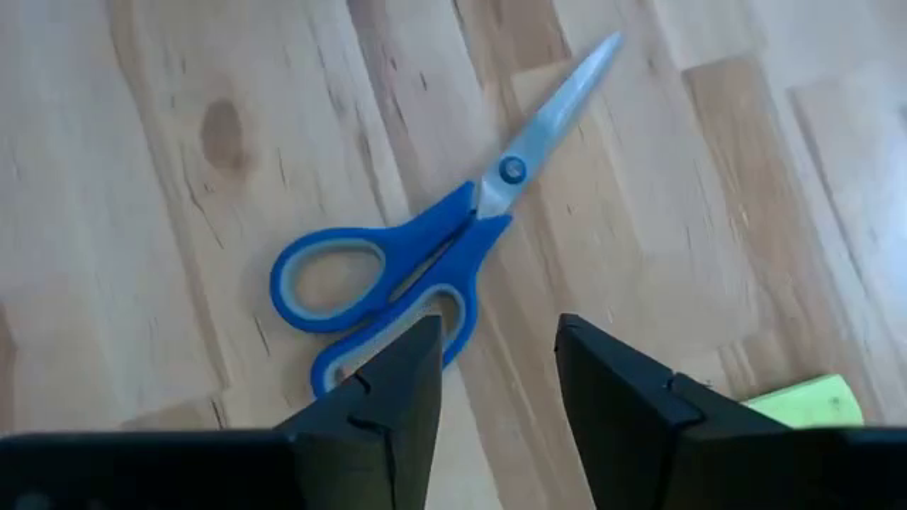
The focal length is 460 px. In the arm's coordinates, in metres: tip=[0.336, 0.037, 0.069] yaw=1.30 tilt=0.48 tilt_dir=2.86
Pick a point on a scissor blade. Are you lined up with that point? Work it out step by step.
Scissor blade: at (515, 169)
Spot straight below the gripper: (488, 326)
Gap right in the image ≈ 0.011 m
Gap up in the image ≈ 0.063 m
Image right, in the arm's axes = (cos(yaw), sin(yaw)) = (cos(1.30), sin(1.30)) = (0.267, 0.964)
Image up, in the arm's axes = (-sin(yaw), cos(yaw)) = (-0.964, 0.267)
Move = gap right * image right + gap up * image up = 0.011 * (0.267, 0.964) + 0.063 * (-0.964, 0.267) = (-0.058, 0.027) m
Target = tip + move = (0.336, 0.037) + (-0.058, 0.027) = (0.278, 0.064) m
Distance to move = sqrt((-0.058)^2 + 0.027^2) = 0.064 m
Lined up (within 0.02 m)? 0.064 >= 0.02, so no
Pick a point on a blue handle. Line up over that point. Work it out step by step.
Blue handle: at (448, 278)
Spot straight below the gripper: (488, 326)
Gap right in the image ≈ -0.016 m
Gap up in the image ≈ 0.019 m
Image right, in the arm's axes = (cos(yaw), sin(yaw)) = (cos(1.30), sin(1.30)) = (0.267, 0.964)
Image up, in the arm's axes = (-sin(yaw), cos(yaw)) = (-0.964, 0.267)
Move = gap right * image right + gap up * image up = -0.016 * (0.267, 0.964) + 0.019 * (-0.964, 0.267) = (-0.023, -0.010) m
Target = tip + move = (0.336, 0.037) + (-0.023, -0.010) = (0.313, 0.027) m
Distance to move = sqrt((-0.023)^2 + (-0.010)^2) = 0.025 m
Lined up already (within 0.02 m)? 0.025 >= 0.02, so no
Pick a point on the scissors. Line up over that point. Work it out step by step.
Scissors: at (451, 234)
Spot straight below the gripper: (488, 326)
Gap right in the image ≈ -0.014 m
Gap up in the image ≈ 0.037 m
Image right, in the arm's axes = (cos(yaw), sin(yaw)) = (cos(1.30), sin(1.30)) = (0.267, 0.964)
Image up, in the arm's axes = (-sin(yaw), cos(yaw)) = (-0.964, 0.267)
Move = gap right * image right + gap up * image up = -0.014 * (0.267, 0.964) + 0.037 * (-0.964, 0.267) = (-0.039, -0.004) m
Target = tip + move = (0.336, 0.037) + (-0.039, -0.004) = (0.297, 0.033) m
Distance to move = sqrt((-0.039)^2 + (-0.004)^2) = 0.039 m
Lined up already (within 0.02 m)? 0.039 >= 0.02, so no
